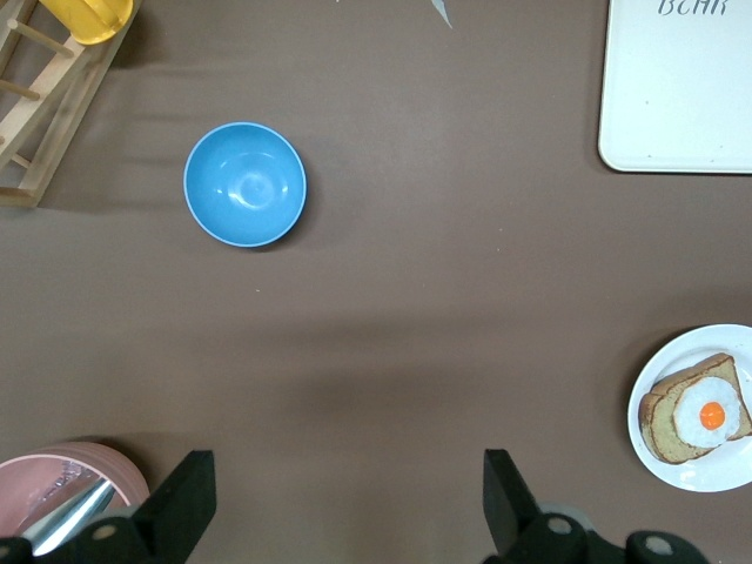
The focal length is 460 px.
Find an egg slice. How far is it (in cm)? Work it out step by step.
Position in the image: (709, 408)
Edge pixels: (707, 377), (707, 447)
Span in pixels = 447 - 377 = 70 px
Real span ~ 8.3 cm
Distance from the camera = focal length * real span / span in pixels = 460 * 8.3 / 70 = 54.5 cm
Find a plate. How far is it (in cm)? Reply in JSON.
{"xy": [724, 469], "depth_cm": 58.2}
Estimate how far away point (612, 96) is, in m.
0.54
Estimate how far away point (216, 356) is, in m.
0.57
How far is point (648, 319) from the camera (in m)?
0.57
